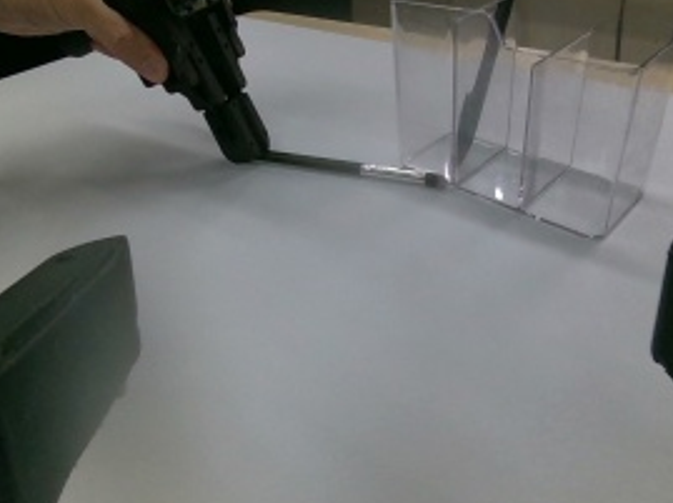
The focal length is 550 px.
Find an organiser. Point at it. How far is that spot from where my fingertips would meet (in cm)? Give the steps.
Where the fingertips would meet: at (387, 251), depth: about 11.2 cm
Organiser: at (534, 91), depth: about 24.1 cm
Ahead = object depth - fingertip depth = 24.1 - 11.2 = 12.9 cm
Right of the fingertips: about 7.6 cm
Down from the fingertips: about -6.3 cm
Total distance = sqrt(ahead^2 + right^2 + down^2) = sqrt(12.9^2 + 7.6^2 + (-6.3)^2) = 16.2 cm
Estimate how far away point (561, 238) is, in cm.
26.5
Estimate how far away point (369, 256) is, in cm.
26.9
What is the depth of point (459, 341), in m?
0.219
